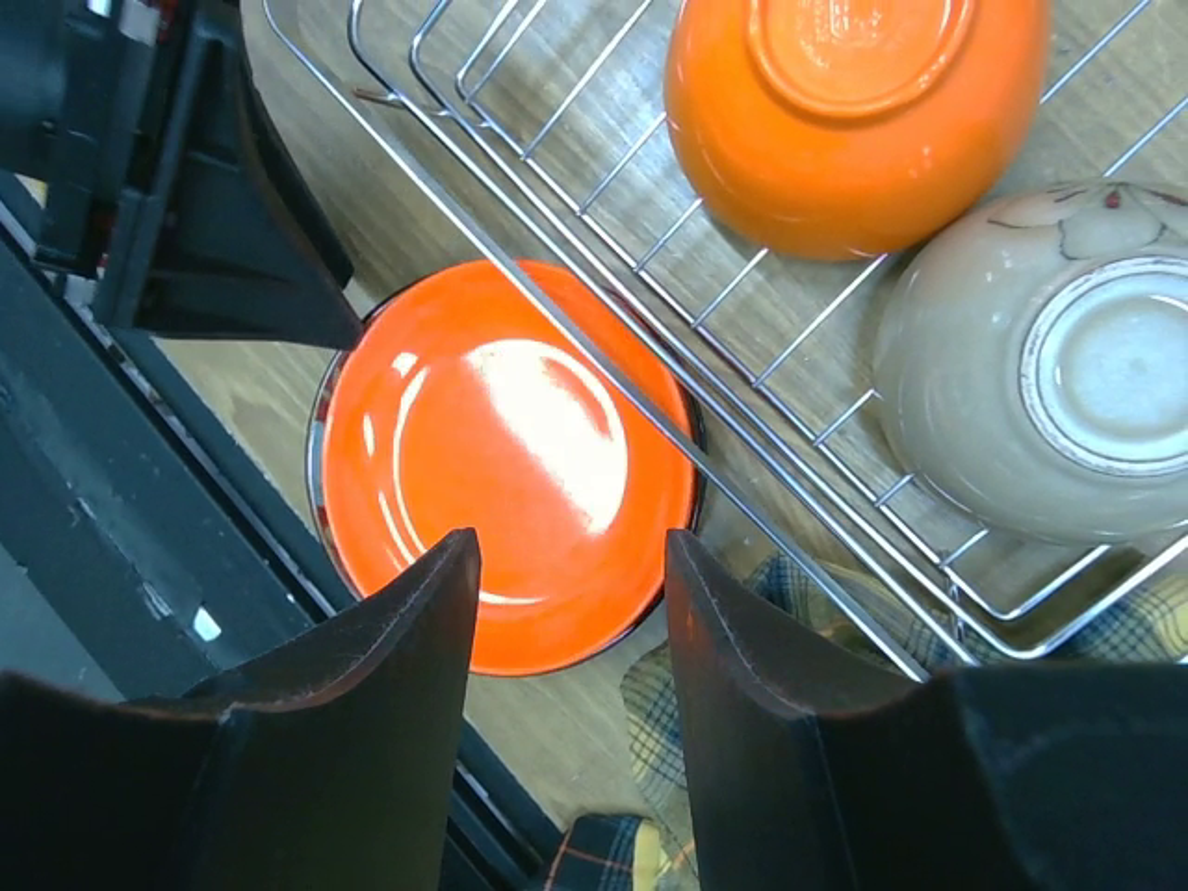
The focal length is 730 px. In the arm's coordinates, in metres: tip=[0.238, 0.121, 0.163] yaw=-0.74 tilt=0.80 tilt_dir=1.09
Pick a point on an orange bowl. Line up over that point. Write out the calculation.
Orange bowl: pixel (839, 129)
Spot straight below the gripper: (666, 470)
Offset right in the image ≈ 0.055 m
Offset up in the image ≈ 0.099 m
Image right, in the arm's axes = (cos(yaw), sin(yaw)) = (cos(-0.74), sin(-0.74)) = (0.738, -0.674)
Image up, in the arm's axes = (-sin(yaw), cos(yaw)) = (0.674, 0.738)
Move = offset right · image right + offset up · image up = 0.055 · (0.738, -0.674) + 0.099 · (0.674, 0.738) = (0.107, 0.036) m
Goal = tip + move = (0.238, 0.121) + (0.107, 0.036) = (0.345, 0.157) m
Length of the move = √(0.107² + 0.036²) = 0.113 m
Lined up already (within 0.02 m)? 0.113 ≥ 0.02, so no
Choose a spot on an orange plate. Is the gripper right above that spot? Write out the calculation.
Orange plate: pixel (464, 416)
Spot straight below the gripper: (666, 470)
Offset right in the image ≈ -0.083 m
Offset up in the image ≈ 0.018 m
Image right, in the arm's axes = (cos(yaw), sin(yaw)) = (cos(-0.74), sin(-0.74)) = (0.738, -0.674)
Image up, in the arm's axes = (-sin(yaw), cos(yaw)) = (0.674, 0.738)
Move = offset right · image right + offset up · image up = -0.083 · (0.738, -0.674) + 0.018 · (0.674, 0.738) = (-0.049, 0.069) m
Goal = tip + move = (0.238, 0.121) + (-0.049, 0.069) = (0.189, 0.190) m
Length of the move = √((-0.049)² + 0.069²) = 0.085 m
Lined up (within 0.02 m)? 0.085 ≥ 0.02, so no
